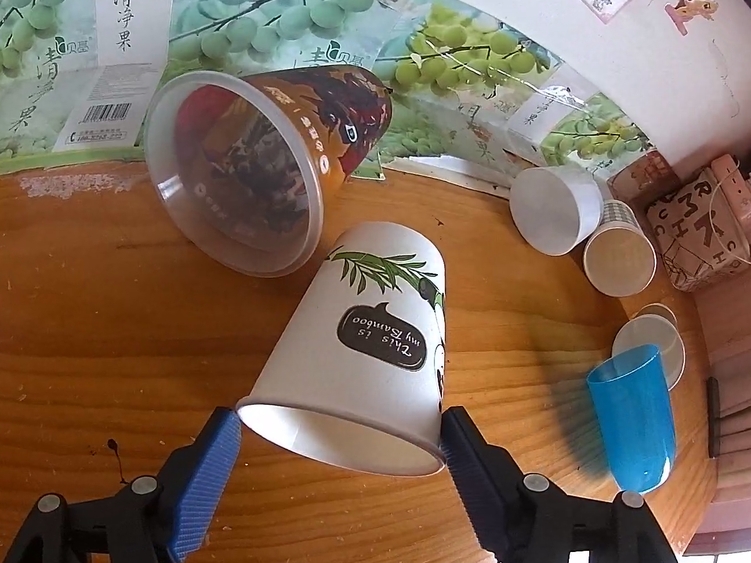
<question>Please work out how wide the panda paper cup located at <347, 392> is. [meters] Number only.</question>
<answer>0.055</answer>
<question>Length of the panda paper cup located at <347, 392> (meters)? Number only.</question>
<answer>0.093</answer>
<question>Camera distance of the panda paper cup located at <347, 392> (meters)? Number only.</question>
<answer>0.093</answer>
